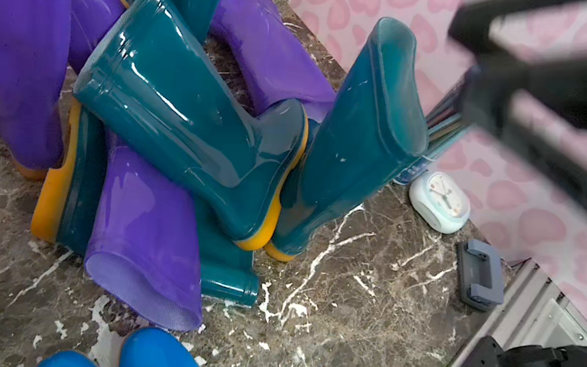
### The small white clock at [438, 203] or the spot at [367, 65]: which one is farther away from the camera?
The small white clock at [438, 203].

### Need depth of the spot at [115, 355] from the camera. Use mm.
388 mm.

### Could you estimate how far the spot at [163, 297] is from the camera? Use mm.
341 mm.

